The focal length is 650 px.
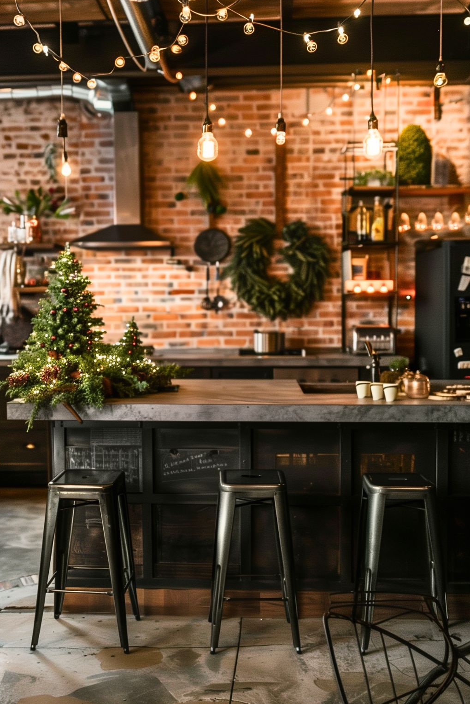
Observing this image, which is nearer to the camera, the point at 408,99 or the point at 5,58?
the point at 5,58

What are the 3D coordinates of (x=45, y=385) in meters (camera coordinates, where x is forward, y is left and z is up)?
(3.14, 0.92, -0.16)

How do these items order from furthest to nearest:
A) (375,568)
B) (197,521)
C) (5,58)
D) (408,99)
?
(408,99), (5,58), (197,521), (375,568)

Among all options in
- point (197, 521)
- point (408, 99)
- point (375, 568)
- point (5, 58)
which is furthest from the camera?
point (408, 99)

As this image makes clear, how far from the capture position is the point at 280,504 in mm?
2810

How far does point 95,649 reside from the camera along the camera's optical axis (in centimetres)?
292

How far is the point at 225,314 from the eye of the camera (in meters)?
6.17

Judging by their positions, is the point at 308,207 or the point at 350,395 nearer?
the point at 350,395

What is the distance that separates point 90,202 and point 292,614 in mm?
4515

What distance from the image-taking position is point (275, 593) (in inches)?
128

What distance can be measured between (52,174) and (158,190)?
1.04 m

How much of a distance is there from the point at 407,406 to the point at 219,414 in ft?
2.90

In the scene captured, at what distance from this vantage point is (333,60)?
4.65m

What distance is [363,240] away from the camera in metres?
5.70

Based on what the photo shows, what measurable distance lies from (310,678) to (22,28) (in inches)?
190

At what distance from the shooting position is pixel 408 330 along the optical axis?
6115mm

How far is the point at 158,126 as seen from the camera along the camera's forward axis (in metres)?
6.05

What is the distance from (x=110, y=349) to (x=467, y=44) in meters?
3.46

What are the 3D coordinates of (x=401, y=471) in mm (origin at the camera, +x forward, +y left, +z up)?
(3271, -831, -597)

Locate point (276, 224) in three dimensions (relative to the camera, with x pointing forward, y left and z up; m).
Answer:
(6.09, -0.39, 1.21)

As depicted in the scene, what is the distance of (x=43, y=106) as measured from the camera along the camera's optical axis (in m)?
6.13

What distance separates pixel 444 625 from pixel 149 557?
1.68m

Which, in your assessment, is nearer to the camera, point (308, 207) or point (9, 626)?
point (9, 626)
